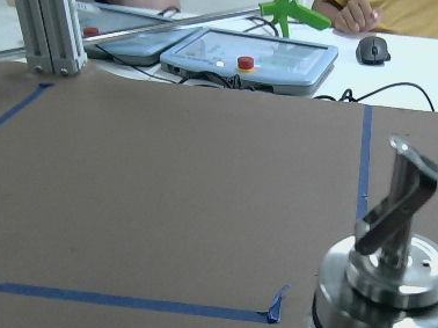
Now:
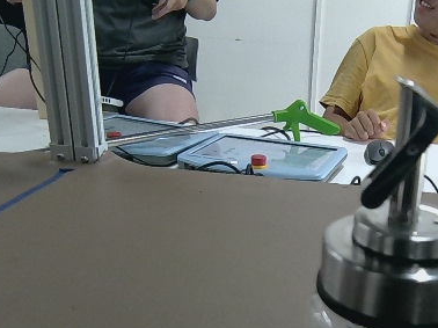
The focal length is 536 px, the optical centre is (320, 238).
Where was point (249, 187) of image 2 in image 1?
[238, 105]
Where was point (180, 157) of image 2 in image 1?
[163, 56]
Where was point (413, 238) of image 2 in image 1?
[401, 289]
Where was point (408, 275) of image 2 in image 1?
[395, 325]
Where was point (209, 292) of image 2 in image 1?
[203, 230]
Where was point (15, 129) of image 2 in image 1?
out of view
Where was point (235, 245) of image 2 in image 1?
[226, 175]
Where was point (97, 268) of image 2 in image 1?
[91, 204]
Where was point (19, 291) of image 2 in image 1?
[16, 231]
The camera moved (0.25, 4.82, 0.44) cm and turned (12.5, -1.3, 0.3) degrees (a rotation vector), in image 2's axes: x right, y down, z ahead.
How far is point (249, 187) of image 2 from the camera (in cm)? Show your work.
In image 1: (238, 105)
Lens distortion: small
Corrected for the turn = (238, 105) rotated by (-12.5, 1.3, -0.3) degrees = (252, 225)
Parallax in y = 225 − 187 = 38 px
Pixels from centre = 225 − 238 = -13 px
Depth = (focal length × move down − pixels from centre × move ahead) ÷ parallax = (536 × 4.82 − (-13) × 0.44) ÷ 38 = (2583.52 − (-5.72)) ÷ 38 = 2589.24 ÷ 38 = 68.1 cm
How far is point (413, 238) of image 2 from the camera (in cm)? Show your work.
In image 1: (401, 289)
Lens distortion: small
Corrected for the turn = (401, 289) rotated by (-12.5, 1.3, -0.3) degrees = (418, 411)
Parallax in y = 411 − 238 = 173 px
Pixels from centre = 411 − 238 = 173 px
Depth = (focal length × move down − pixels from centre × move ahead) ÷ parallax = (536 × 4.82 − 173 × 0.44) ÷ 173 = (2583.52 − 76.12) ÷ 173 = 2507.4 ÷ 173 = 14.5 cm
